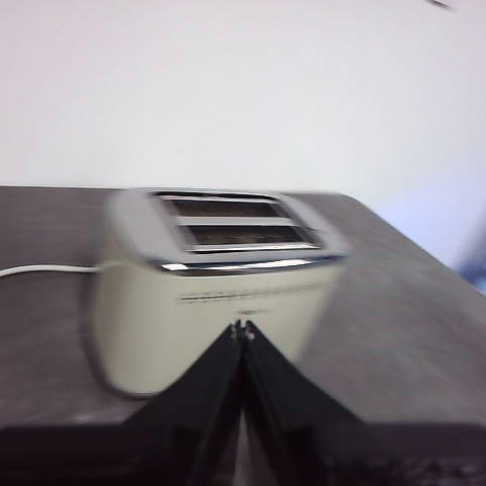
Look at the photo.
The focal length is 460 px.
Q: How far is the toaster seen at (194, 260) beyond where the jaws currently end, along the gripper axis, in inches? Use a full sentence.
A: Moving straight along its axis, the tool tip reaches the level of the toaster seen at (194, 260) after 9.9 in.
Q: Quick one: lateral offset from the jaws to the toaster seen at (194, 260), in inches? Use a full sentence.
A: The lateral offset of the toaster seen at (194, 260) from the gripper fingertips is 1.6 in to the left.
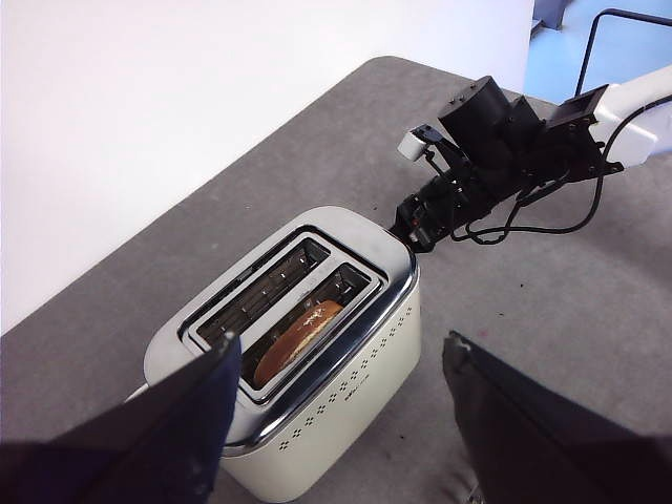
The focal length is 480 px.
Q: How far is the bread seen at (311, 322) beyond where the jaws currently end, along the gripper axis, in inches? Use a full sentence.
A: Moving straight along its axis, the tool tip reaches the level of the bread seen at (311, 322) after 10.1 in.
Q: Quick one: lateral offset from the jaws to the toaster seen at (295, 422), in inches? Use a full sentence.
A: The lateral offset of the toaster seen at (295, 422) from the gripper fingertips is 1.5 in to the left.
